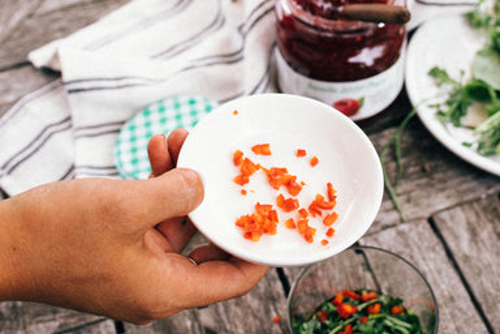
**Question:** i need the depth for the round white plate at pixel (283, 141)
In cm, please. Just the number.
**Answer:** 67

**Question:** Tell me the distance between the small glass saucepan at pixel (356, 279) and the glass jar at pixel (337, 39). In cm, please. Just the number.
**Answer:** 17

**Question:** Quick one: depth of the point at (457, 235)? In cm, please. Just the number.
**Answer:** 72

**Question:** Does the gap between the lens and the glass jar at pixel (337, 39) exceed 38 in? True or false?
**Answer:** False

